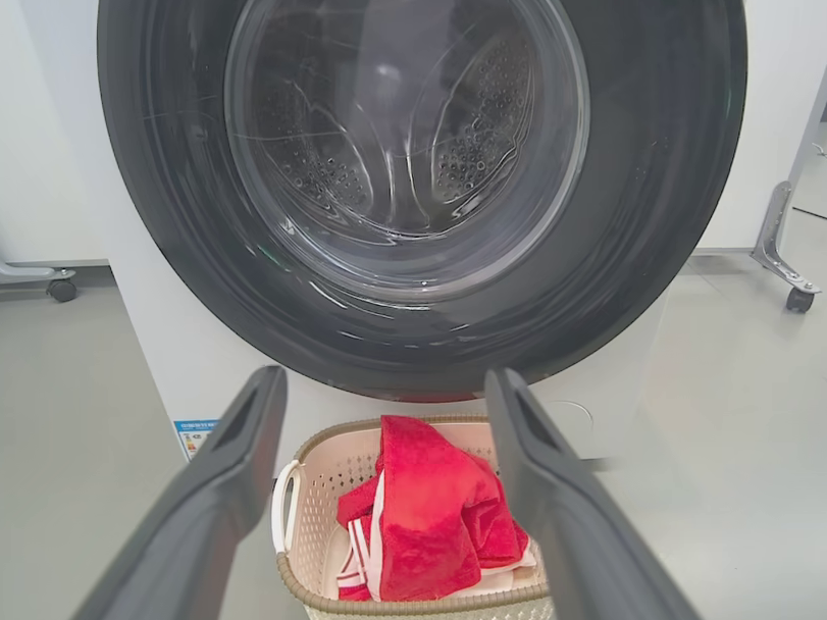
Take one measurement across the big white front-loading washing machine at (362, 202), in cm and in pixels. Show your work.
Physical span ≈ 52.1 cm
Opposite edges: (90, 202), (716, 202)
Apparent span = 716 − 90 = 626 px
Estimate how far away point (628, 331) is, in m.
0.55
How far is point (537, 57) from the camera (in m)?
0.40
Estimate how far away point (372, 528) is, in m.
0.51
